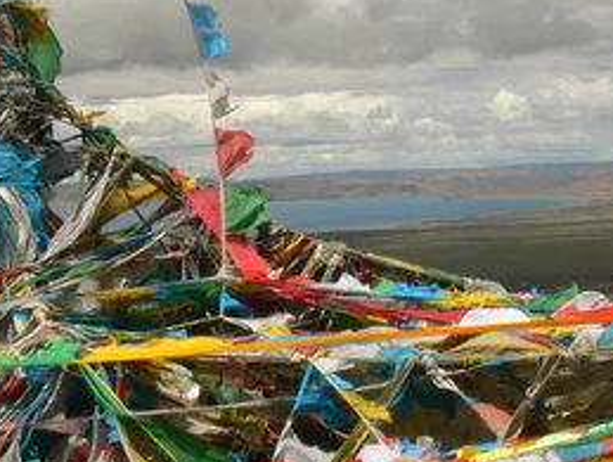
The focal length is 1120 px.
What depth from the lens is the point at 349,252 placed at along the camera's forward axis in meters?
10.1

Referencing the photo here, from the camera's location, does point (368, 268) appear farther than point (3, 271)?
Yes

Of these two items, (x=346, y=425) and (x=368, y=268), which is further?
(x=368, y=268)

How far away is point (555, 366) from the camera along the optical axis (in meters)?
6.48

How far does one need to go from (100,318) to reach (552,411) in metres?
3.19

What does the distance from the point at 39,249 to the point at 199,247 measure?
1.24 metres

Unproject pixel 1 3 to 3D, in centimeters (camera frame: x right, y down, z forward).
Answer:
(-242, -181, 903)

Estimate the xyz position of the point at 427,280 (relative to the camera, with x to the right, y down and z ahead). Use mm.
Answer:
(1118, 457, 10322)

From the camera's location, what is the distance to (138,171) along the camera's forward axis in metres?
9.08

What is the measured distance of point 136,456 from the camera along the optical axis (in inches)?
271

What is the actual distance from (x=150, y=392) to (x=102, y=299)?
3.28 feet

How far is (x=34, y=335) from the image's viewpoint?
715 cm

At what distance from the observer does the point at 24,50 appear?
9274 millimetres

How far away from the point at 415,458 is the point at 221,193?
10.8ft

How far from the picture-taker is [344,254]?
9.97 m

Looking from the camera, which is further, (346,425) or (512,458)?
(346,425)

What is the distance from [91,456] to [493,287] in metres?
4.12

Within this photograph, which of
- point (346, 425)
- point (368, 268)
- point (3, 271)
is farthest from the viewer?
point (368, 268)

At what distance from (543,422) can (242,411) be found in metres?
1.84

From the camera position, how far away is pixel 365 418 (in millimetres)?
6260

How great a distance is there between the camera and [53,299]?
7841mm

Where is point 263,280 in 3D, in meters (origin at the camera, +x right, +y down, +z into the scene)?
(-0.30, 0.35, 8.20)

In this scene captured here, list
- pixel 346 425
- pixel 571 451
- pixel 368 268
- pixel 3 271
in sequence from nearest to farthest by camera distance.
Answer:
pixel 571 451, pixel 346 425, pixel 3 271, pixel 368 268
